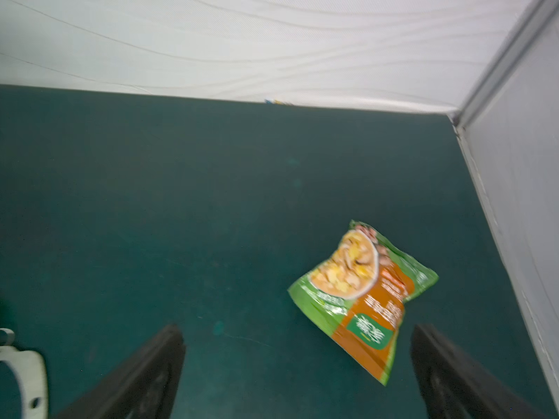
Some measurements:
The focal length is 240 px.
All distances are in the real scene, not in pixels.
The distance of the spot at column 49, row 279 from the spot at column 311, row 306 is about 34.3 centimetres.
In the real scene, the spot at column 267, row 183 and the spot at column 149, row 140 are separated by 23.7 centimetres, point to point.
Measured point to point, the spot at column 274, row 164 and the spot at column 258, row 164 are 2.8 centimetres apart.
